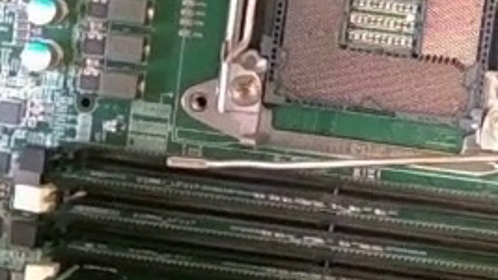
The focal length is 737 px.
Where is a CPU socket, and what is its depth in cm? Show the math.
Location: (383, 21)
Opposite edges: (275, 8), (491, 35)
Size in the image = sqrt((491 - 275)^2 + (35 - 8)^2) = 218 px
Physical size: about 5.8 cm
Depth = focal length * physical size / size in the image = 737 * 5.8 / 218 = 19.6 cm
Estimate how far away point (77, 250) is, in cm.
20.4
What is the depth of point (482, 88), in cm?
19.8
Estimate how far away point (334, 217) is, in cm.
20.2
